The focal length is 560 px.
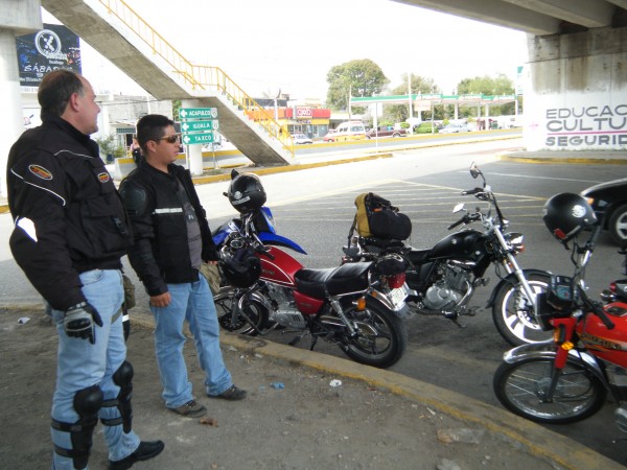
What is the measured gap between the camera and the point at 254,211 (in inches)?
188

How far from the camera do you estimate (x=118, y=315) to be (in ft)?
8.98

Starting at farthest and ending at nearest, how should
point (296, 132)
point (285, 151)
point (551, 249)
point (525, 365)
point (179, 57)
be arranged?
1. point (296, 132)
2. point (285, 151)
3. point (179, 57)
4. point (551, 249)
5. point (525, 365)

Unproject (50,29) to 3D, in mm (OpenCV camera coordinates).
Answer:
(-19163, -14972, 40531)

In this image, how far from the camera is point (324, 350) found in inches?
193

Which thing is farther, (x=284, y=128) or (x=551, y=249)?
(x=284, y=128)

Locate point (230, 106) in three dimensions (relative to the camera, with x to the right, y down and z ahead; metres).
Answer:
(-3.41, -5.30, 22.83)

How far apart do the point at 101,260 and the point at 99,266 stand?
3 centimetres

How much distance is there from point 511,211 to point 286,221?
4.42 m

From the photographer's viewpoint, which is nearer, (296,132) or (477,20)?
(477,20)

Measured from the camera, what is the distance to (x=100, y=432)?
3.25 metres

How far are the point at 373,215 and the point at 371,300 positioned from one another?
90 cm

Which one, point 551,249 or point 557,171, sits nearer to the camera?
point 551,249

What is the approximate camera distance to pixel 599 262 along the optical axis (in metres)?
6.95

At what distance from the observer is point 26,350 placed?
4.73 m

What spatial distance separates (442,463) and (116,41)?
63.2 ft

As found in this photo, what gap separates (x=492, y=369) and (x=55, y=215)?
339 centimetres

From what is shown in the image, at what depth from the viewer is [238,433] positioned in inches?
126

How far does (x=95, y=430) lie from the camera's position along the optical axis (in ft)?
10.8

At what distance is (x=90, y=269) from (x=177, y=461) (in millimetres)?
1148

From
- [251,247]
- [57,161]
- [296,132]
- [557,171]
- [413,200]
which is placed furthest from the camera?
[296,132]

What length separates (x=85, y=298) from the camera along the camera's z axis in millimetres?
2408

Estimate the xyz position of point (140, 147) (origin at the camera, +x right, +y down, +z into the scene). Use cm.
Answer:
(-105, -53, 339)
